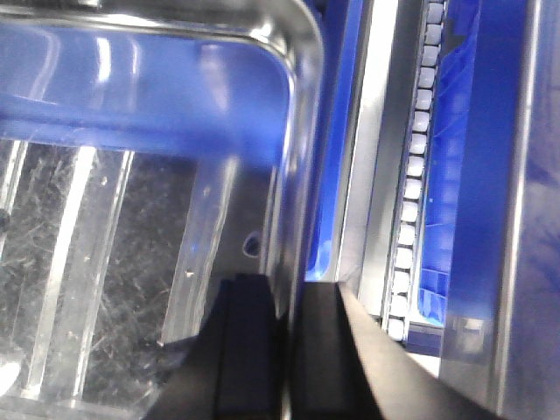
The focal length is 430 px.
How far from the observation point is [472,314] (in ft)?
0.403

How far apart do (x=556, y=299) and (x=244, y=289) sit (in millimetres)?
77

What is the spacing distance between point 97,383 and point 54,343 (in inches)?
1.28

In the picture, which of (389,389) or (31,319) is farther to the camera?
(31,319)

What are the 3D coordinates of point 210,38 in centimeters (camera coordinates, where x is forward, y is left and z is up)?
(20.2, 3.2, 7.3)

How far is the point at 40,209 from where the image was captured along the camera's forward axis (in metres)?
0.240

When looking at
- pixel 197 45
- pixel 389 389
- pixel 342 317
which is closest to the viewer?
pixel 389 389

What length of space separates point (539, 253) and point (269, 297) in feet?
0.224

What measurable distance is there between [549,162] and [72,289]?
224 millimetres

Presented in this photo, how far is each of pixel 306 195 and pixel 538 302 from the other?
69 mm

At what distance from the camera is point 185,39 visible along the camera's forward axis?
0.207 m

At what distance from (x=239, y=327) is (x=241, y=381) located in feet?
0.057

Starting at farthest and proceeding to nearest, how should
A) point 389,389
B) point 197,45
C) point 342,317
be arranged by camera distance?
point 197,45, point 342,317, point 389,389

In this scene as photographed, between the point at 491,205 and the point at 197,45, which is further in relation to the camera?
the point at 197,45

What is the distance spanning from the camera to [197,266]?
228mm

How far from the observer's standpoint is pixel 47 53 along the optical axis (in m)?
0.211

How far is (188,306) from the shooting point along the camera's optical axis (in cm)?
22.7

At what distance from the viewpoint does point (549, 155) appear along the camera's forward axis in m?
0.113

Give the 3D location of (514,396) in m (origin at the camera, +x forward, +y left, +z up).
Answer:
(0.103, -0.056, -0.048)

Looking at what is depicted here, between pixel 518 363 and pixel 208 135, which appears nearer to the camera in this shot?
pixel 518 363

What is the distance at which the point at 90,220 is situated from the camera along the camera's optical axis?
0.777 ft

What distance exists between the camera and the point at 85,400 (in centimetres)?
21.8

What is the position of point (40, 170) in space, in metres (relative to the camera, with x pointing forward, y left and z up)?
(0.242, 0.132, 0.013)
